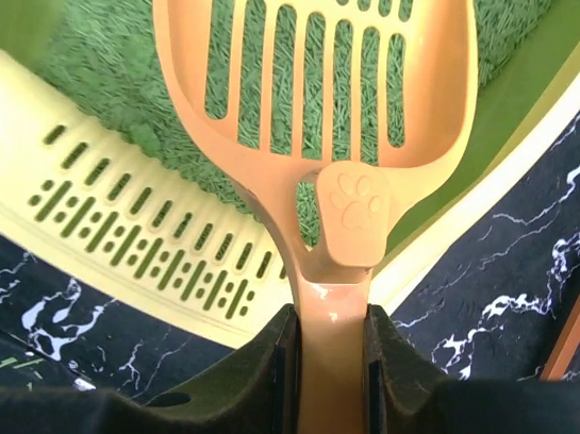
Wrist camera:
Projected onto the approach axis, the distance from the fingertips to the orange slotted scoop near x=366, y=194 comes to 0.5 centimeters.
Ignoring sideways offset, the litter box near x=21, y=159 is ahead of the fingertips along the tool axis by 9.6 centimeters.
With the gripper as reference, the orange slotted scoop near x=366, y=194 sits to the right.
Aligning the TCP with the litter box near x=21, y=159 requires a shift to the left.
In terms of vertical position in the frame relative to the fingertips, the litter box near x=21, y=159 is further up.
